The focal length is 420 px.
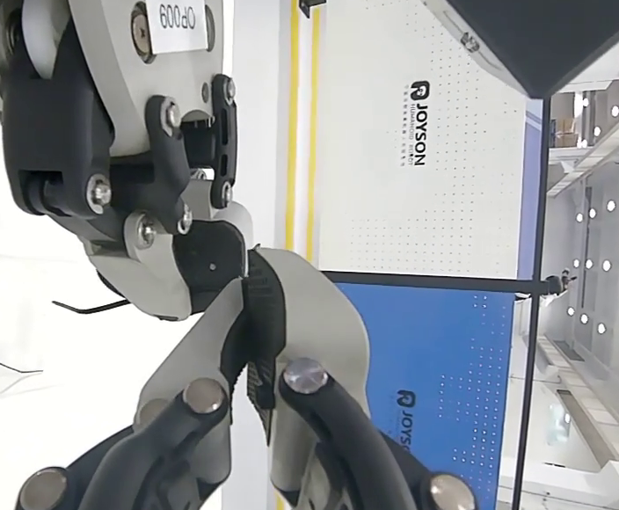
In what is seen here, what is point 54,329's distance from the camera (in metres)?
0.326

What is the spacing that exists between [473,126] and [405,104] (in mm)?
298

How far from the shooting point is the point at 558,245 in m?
7.421

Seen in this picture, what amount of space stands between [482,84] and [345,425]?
198.8 centimetres

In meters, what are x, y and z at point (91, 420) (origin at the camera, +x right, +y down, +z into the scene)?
(-0.199, 0.155, 0.364)

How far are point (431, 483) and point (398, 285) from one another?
1.947 m

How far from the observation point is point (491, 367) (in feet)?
6.155

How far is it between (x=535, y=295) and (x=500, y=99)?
0.792 meters

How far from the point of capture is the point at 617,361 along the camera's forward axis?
21.955 feet

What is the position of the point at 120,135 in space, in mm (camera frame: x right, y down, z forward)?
(-54, -32, 115)

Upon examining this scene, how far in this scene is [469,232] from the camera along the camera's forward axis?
1.848m

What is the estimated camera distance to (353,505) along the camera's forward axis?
6.9 centimetres

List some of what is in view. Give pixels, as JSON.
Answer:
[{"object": "zip tie", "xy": [84, 310]}]

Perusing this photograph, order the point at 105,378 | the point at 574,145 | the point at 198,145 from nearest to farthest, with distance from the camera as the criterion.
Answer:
the point at 198,145 → the point at 105,378 → the point at 574,145

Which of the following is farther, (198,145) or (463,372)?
(463,372)

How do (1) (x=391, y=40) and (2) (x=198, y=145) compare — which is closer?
(2) (x=198, y=145)

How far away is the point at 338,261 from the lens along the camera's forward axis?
2101 mm

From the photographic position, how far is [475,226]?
1.840 meters
